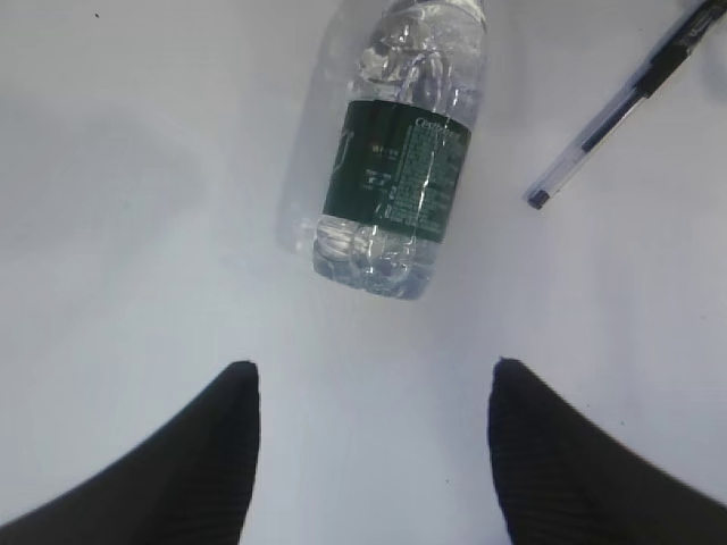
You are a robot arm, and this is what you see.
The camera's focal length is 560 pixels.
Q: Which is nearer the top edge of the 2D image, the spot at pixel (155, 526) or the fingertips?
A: The fingertips.
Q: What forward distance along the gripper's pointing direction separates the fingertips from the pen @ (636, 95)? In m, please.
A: 0.211 m.
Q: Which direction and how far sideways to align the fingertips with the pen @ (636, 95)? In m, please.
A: Right by 0.142 m.
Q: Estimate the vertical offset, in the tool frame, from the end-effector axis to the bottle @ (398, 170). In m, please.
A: Up by 0.020 m.
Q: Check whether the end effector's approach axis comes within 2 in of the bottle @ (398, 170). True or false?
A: True.
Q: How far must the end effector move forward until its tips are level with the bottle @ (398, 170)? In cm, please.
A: 13.5 cm.
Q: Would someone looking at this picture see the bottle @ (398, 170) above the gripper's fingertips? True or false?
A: True.
